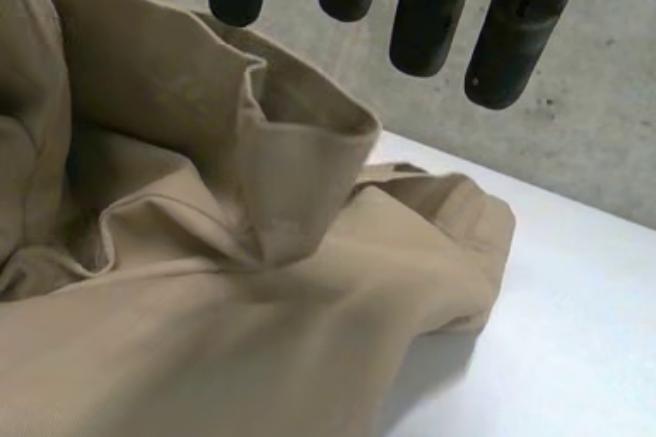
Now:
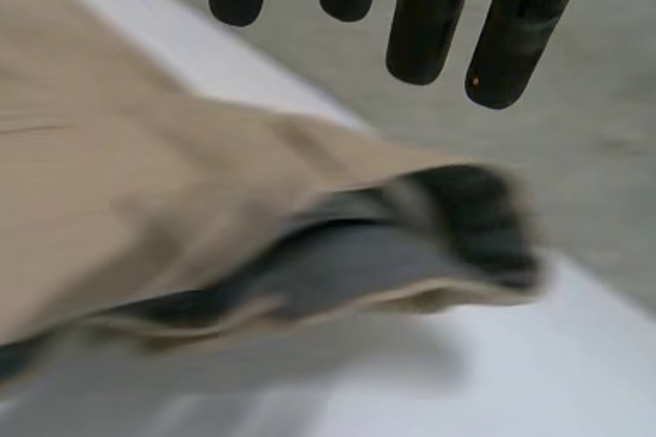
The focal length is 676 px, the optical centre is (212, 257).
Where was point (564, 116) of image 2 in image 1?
out of view
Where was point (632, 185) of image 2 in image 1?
out of view
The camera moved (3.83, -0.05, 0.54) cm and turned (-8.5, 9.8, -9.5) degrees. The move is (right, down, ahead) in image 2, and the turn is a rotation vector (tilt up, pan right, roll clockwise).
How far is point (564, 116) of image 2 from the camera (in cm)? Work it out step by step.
Same point in image 1: out of view, so can't triangulate
Depth ≈ 60.4 cm
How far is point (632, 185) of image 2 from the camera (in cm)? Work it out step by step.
Same point in image 1: out of view, so can't triangulate
Depth ≈ 59.8 cm
